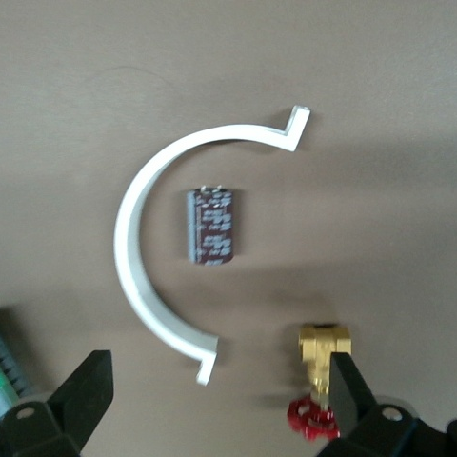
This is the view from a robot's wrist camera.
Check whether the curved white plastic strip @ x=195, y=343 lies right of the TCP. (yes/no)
no

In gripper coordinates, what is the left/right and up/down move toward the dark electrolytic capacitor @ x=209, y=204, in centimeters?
In the end effector's frame, pointing the fingers straight at the dark electrolytic capacitor @ x=209, y=204 calls for a shift of 1.1 cm left and 7.4 cm up.

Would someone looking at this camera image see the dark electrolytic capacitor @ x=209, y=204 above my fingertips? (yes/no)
Yes.

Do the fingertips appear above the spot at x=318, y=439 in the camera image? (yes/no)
Yes.

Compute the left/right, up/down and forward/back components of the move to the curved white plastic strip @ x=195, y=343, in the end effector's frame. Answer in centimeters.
In the end effector's own frame, reaching the curved white plastic strip @ x=195, y=343 takes a move of 2.4 cm left, 2.5 cm down and 9.6 cm forward.

